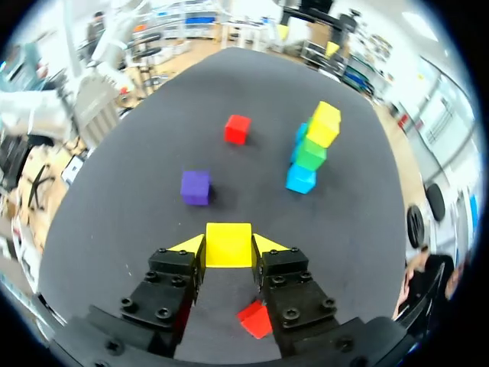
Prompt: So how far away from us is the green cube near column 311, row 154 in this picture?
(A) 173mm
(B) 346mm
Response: A

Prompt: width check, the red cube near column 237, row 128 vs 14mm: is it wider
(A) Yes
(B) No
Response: A

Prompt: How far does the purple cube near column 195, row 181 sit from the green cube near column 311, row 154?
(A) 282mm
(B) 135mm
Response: B

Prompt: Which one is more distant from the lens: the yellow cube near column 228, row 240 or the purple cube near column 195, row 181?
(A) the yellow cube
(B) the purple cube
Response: B

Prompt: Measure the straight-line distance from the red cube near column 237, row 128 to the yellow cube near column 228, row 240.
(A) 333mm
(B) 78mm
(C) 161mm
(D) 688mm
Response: C

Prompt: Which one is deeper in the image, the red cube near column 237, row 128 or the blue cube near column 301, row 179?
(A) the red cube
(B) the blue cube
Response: A

